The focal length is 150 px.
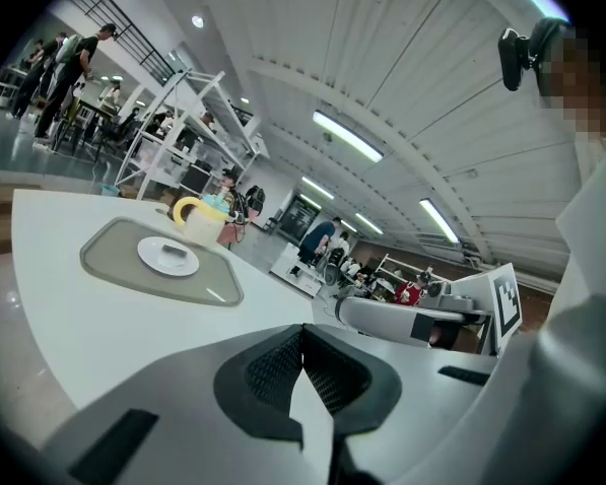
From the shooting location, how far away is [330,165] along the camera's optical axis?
3.66 metres

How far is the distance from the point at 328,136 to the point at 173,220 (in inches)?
102.72

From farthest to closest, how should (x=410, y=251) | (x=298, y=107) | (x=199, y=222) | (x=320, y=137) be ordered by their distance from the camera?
(x=410, y=251) → (x=320, y=137) → (x=298, y=107) → (x=199, y=222)

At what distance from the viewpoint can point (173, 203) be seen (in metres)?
0.48

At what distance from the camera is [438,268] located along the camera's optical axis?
336.7 centimetres

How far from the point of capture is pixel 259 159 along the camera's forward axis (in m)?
4.86

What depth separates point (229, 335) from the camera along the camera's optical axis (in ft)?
0.80

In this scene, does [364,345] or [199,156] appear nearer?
[364,345]

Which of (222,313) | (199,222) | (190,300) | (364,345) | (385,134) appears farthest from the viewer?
(385,134)

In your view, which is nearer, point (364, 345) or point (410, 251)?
point (364, 345)

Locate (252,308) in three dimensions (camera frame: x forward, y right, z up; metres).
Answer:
(0.359, -0.129, -0.168)

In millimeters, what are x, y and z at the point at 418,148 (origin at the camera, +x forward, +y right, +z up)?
(1706, 1651, 1357)

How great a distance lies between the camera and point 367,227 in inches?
197.06

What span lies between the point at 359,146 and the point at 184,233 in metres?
2.50

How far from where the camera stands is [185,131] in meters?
1.62

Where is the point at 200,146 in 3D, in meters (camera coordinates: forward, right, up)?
(1.926, -1.598, 1.519)

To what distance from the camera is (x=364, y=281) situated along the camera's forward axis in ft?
12.84

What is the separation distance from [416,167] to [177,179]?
332.1 cm

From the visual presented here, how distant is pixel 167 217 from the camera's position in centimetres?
47.9

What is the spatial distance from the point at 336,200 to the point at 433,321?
5.11 metres

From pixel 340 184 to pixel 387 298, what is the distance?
11.871 feet

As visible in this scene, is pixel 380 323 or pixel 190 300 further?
pixel 190 300

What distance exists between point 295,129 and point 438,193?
3235 mm
